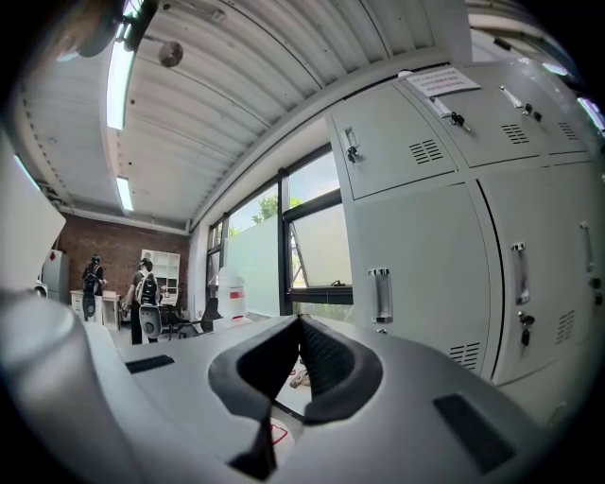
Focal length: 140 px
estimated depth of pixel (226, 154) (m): 1.663
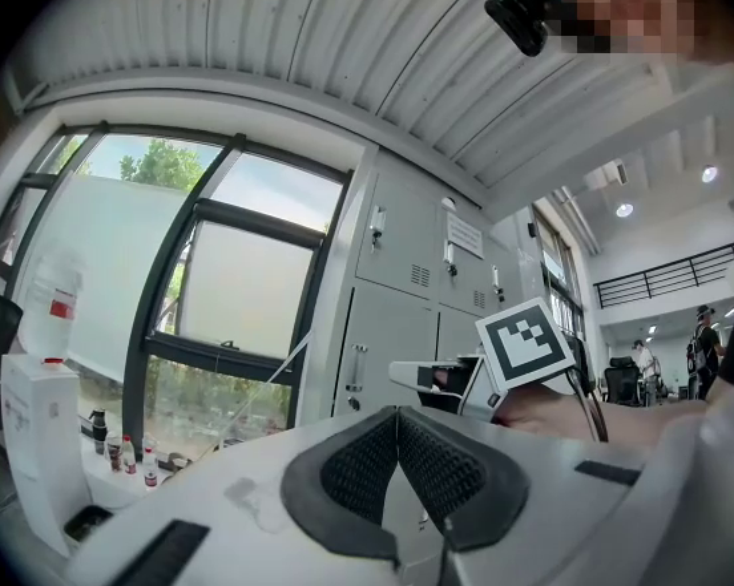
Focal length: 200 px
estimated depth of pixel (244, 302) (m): 1.153
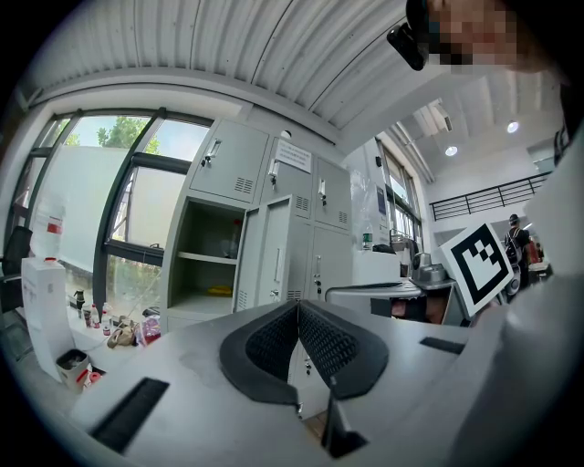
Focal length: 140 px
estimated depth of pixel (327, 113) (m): 1.350
